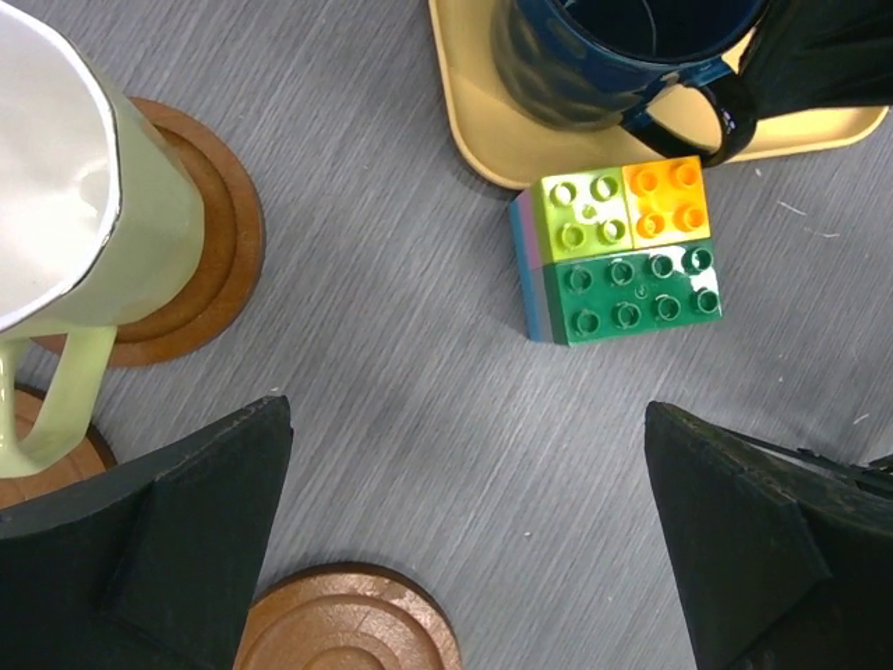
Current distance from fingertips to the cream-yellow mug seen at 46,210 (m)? 0.193 meters.
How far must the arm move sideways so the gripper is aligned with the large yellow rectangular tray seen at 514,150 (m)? Right by 0.020 meters.
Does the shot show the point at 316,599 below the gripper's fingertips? Yes.
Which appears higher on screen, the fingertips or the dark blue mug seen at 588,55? The dark blue mug seen at 588,55.
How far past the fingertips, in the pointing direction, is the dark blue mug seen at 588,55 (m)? 0.122 meters.
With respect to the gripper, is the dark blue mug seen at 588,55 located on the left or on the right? Right.
